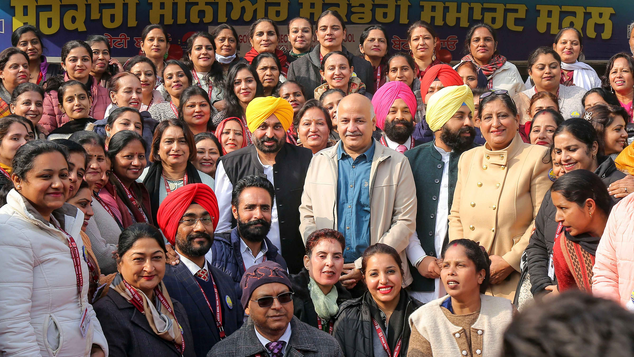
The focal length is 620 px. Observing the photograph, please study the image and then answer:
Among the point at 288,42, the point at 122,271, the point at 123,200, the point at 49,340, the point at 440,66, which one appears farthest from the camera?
the point at 288,42

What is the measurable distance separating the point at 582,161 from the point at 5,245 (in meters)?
3.56

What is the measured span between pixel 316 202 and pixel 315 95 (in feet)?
7.42

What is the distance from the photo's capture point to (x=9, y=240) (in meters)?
3.01

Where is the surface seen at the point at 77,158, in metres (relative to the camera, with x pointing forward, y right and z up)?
(4.05, -1.56, 0.13)

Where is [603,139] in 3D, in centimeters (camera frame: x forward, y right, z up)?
(511, 235, 32)

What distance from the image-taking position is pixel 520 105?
22.1ft

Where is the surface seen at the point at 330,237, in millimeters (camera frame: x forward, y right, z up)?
(4391, 95, -417)

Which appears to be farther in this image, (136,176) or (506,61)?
(506,61)

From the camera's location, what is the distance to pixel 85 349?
321 cm

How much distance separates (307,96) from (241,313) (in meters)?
3.41

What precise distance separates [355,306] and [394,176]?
106 cm

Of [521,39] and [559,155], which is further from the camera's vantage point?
[521,39]

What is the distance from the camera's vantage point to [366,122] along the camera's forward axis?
16.1 ft

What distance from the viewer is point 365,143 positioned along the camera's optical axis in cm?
488

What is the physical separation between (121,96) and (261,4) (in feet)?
13.5

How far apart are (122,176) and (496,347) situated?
2.97m

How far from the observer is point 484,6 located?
10000mm

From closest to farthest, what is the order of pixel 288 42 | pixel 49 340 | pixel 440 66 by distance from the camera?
pixel 49 340, pixel 440 66, pixel 288 42

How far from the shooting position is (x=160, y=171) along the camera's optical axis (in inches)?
204

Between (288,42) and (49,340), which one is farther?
(288,42)

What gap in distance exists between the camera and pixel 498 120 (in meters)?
4.62

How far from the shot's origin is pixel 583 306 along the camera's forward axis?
3.31ft
